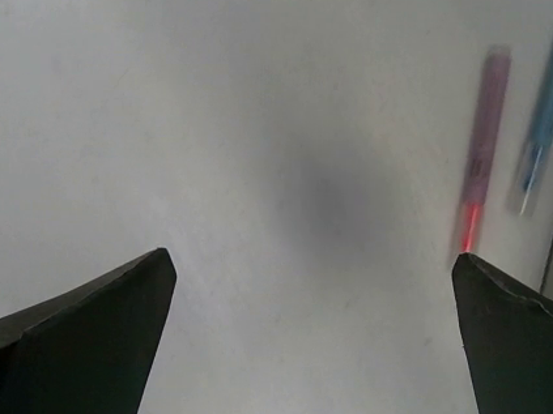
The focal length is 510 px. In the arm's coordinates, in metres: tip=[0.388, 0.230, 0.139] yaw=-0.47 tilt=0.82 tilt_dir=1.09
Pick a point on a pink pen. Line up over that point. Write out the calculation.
Pink pen: pixel (497, 65)
Where the gripper would land: (319, 224)
Gap right in the image ~ 0.090 m
Gap up in the image ~ 0.082 m
Image right, in the arm's axes = (cos(yaw), sin(yaw)) = (cos(-0.47), sin(-0.47)) = (0.892, -0.453)
Image up, in the arm's axes = (-sin(yaw), cos(yaw)) = (0.453, 0.892)
Move = gap right * image right + gap up * image up = 0.090 * (0.892, -0.453) + 0.082 * (0.453, 0.892) = (0.117, 0.032) m
Target = tip + move = (0.388, 0.230) + (0.117, 0.032) = (0.505, 0.262) m
Distance to move = sqrt(0.117**2 + 0.032**2) = 0.121 m
Already lined up (within 0.02 m)? 0.121 >= 0.02, so no
